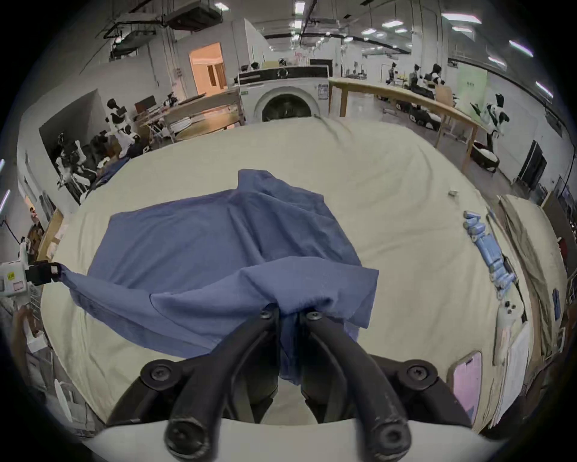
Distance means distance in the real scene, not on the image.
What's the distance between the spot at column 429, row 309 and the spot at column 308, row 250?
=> 0.202 m.
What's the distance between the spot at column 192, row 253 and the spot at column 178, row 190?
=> 0.239 m.
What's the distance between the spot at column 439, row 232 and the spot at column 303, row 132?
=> 0.512 m.
